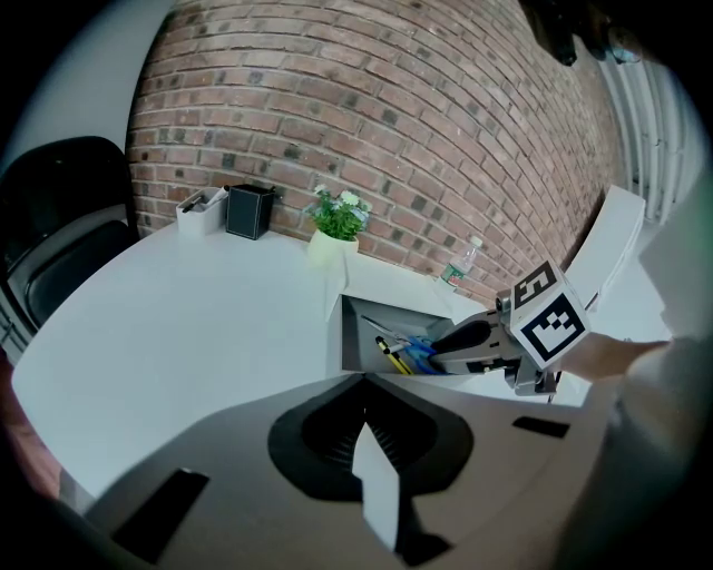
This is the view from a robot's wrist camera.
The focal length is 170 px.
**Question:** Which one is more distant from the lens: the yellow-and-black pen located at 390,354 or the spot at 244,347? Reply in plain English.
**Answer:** As for the yellow-and-black pen located at 390,354 and the spot at 244,347, the farther away is the yellow-and-black pen located at 390,354.

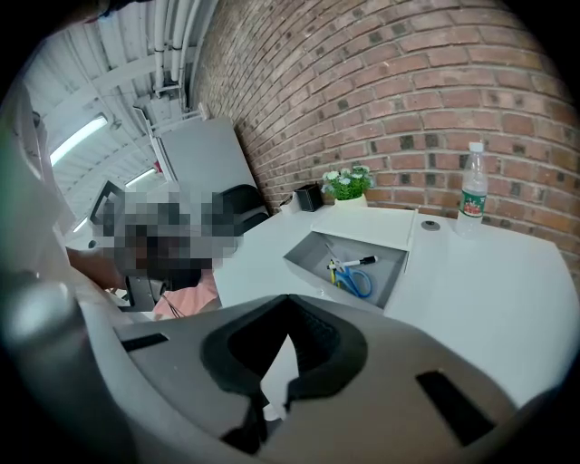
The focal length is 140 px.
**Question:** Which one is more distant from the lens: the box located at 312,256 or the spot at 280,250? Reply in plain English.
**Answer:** As for the box located at 312,256 and the spot at 280,250, the farther away is the spot at 280,250.

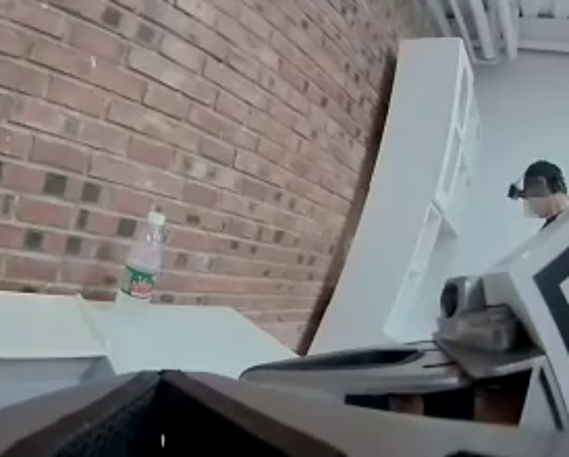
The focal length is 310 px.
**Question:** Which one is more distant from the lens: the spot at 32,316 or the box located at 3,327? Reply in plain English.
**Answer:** As for the spot at 32,316 and the box located at 3,327, the farther away is the spot at 32,316.

